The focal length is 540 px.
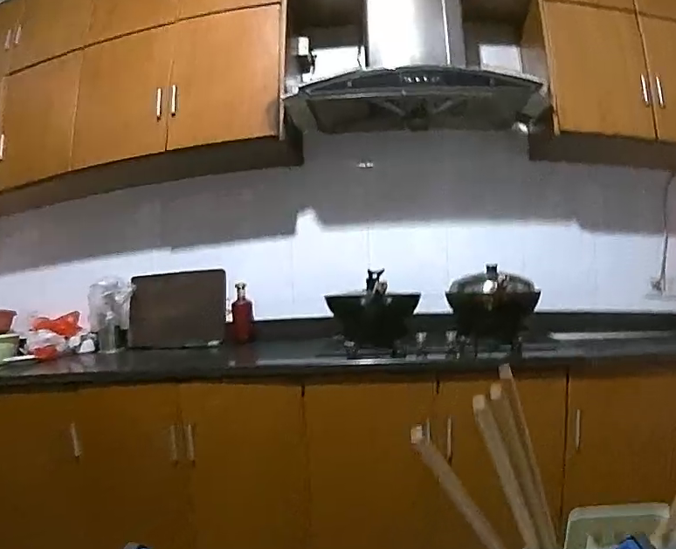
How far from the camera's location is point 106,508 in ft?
5.14

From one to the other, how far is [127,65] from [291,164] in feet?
2.54

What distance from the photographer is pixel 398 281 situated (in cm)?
206.6

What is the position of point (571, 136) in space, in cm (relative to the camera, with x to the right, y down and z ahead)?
(79.0, -51.4, 172.3)

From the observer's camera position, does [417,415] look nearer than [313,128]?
Yes

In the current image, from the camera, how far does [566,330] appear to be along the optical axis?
197.1 centimetres

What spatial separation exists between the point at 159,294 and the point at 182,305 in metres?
0.11

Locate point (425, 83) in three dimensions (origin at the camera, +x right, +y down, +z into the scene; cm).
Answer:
(26.6, -62.8, 165.7)

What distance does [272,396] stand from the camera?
151.5 centimetres

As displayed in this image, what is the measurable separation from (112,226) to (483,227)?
5.103ft

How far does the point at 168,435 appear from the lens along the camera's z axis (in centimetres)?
154.6

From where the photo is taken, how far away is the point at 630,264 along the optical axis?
196.7cm

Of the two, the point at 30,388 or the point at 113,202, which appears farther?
the point at 113,202

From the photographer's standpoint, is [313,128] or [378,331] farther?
[313,128]

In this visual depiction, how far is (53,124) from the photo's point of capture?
1880mm

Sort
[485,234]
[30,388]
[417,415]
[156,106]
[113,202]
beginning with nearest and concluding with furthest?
[417,415]
[30,388]
[156,106]
[485,234]
[113,202]

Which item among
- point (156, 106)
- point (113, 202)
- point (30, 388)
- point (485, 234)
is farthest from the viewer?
point (113, 202)

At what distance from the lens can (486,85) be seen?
164.3 cm

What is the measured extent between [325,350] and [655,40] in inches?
65.89

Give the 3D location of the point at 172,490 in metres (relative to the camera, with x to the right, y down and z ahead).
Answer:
(-0.534, 0.652, 1.540)

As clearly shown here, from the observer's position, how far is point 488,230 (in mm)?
2042

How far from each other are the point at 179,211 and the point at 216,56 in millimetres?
685

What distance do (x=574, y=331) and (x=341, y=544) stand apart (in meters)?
1.21
